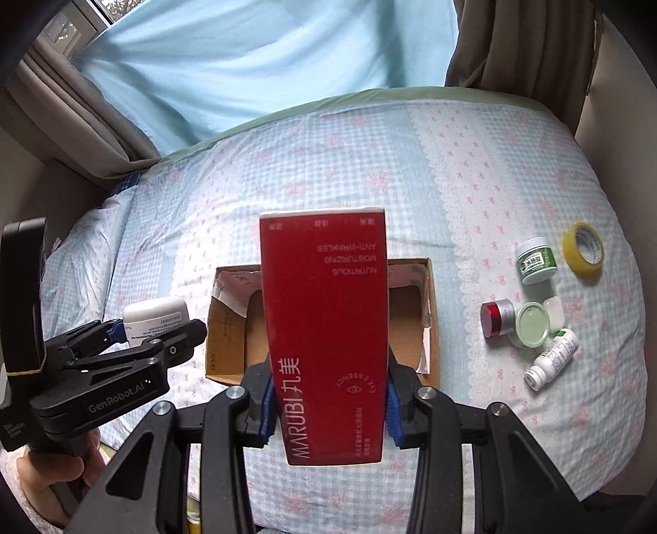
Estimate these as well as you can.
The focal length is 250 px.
Input: Ranking the bed at x=411, y=164 and the pale green lid at x=532, y=331 by distance from the camera, which comes out farther?
Output: the bed
Input: What's the depth to the green-labelled white jar at x=536, y=261?
Output: roughly 11.0 in
Input: how far between the pale green lid at x=532, y=331 and the bed at x=411, y=164
Output: roughly 14.6 in
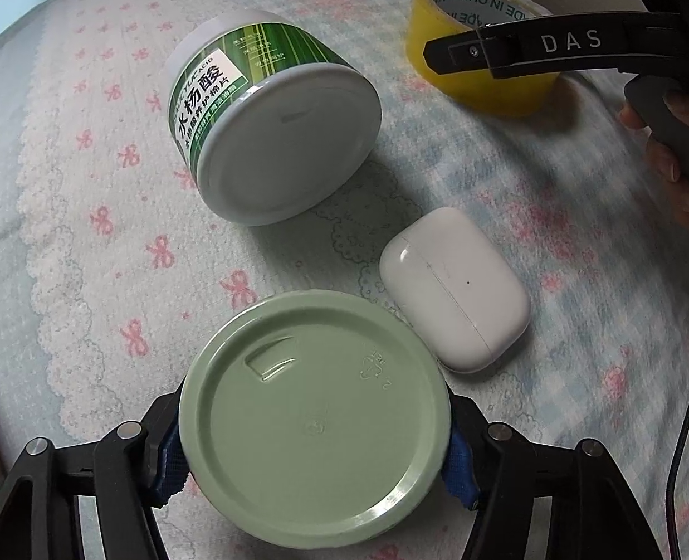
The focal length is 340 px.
Input: Ranking the pale green tub at x=316, y=419 and the bed cover at x=65, y=246 by distance from the camera, which comes out farther?
Output: the bed cover
Input: What's the depth to the green label at x=279, y=48?
Output: roughly 3.1 in
Input: how far between the bed cover at x=65, y=246 and the small white case at x=454, y=288
Output: roughly 6.6 in
